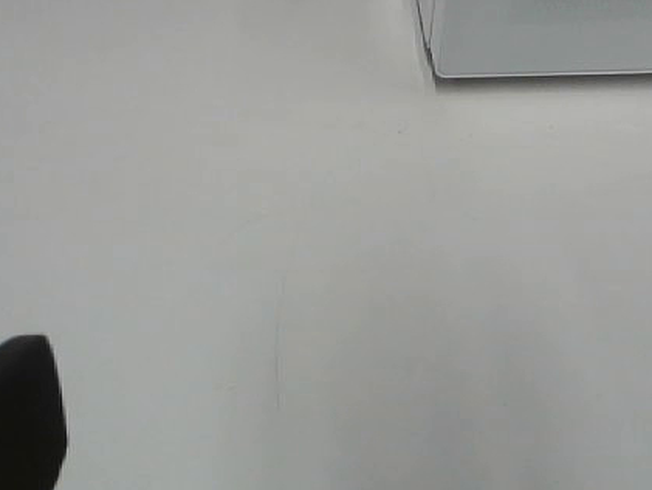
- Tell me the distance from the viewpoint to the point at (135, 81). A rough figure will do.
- Roughly 531 mm.
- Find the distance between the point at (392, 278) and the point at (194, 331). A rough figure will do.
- My estimate is 109 mm.
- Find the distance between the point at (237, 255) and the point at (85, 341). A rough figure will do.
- About 90 mm, straight-line.
